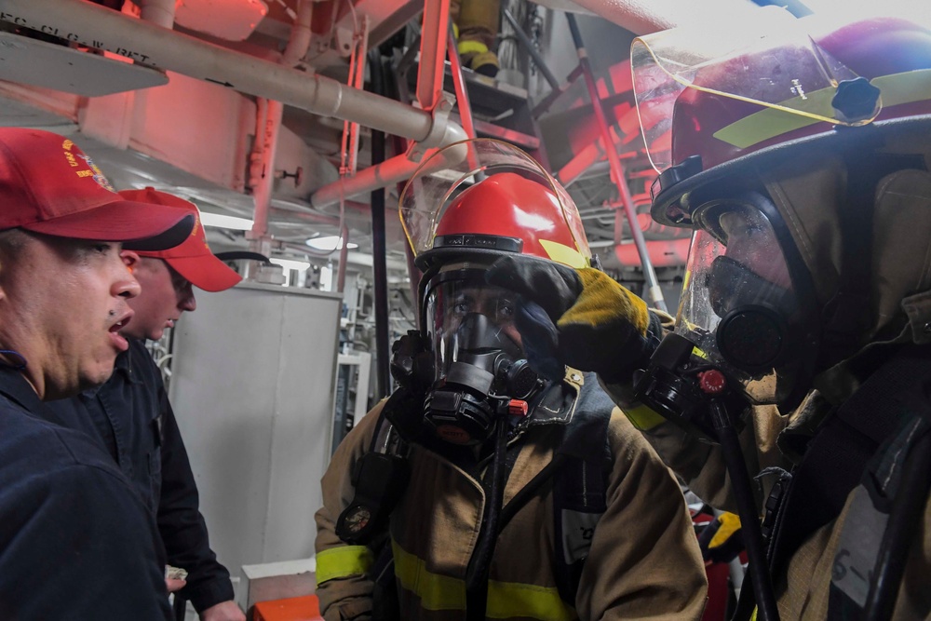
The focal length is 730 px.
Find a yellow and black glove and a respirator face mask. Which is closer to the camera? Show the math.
Yellow and black glove: at (578, 318), depth ≈ 84.9 cm
Respirator face mask: at (742, 298), depth ≈ 73.6 cm
Comparison: 73.6 < 84.9
Closer to the camera: respirator face mask
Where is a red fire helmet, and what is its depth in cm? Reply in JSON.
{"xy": [490, 208], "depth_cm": 109.1}
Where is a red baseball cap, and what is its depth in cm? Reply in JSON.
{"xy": [192, 247], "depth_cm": 127.8}
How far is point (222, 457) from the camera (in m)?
1.60
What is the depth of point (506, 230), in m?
1.07
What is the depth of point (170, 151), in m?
1.74
